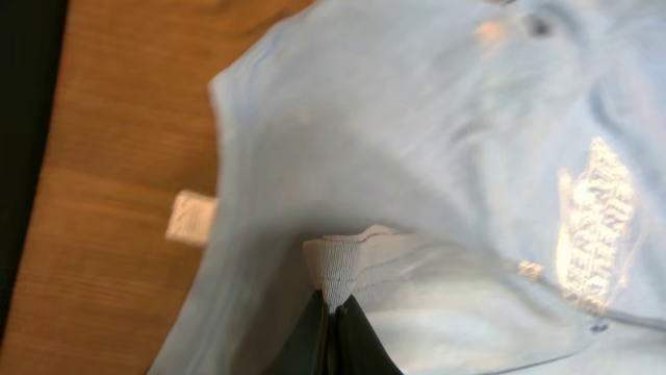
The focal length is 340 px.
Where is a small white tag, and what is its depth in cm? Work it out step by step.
Location: (193, 214)
Edge pixels: (185, 242), (198, 193)
Apparent span = √((198 − 185)² + (242 − 193)²) = 51 px
Actual span ≈ 2.9 cm
Distance = focal length × actual span / apparent span = 340 × 2.9 / 51 = 19.3 cm
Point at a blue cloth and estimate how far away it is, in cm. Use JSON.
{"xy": [452, 120], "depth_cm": 21.2}
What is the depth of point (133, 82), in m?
0.19
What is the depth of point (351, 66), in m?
0.21
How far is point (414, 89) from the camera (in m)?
0.21
